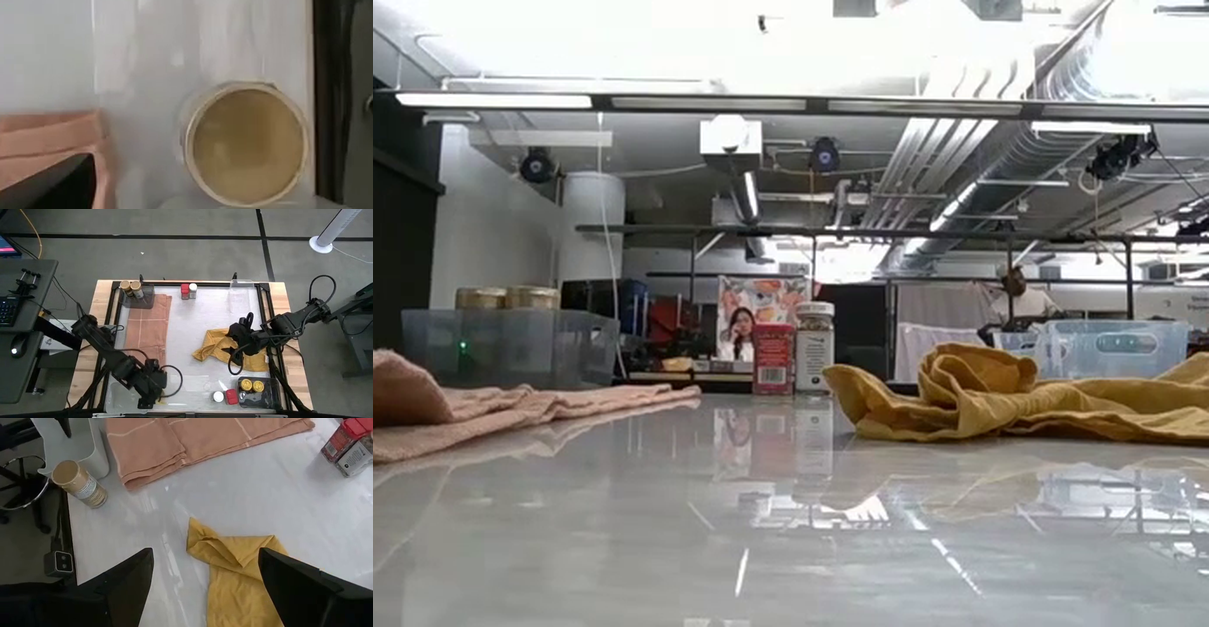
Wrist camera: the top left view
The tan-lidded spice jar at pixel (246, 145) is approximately 5.9 cm in width.
